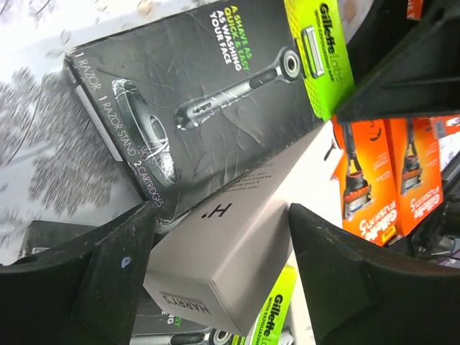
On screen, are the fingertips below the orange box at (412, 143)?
Yes.
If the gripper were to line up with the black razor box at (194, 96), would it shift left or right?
Easy: left.
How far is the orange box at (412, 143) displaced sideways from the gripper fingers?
I'd say 23 centimeters to the right.
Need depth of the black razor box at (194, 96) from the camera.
Roughly 15 centimeters from the viewpoint.
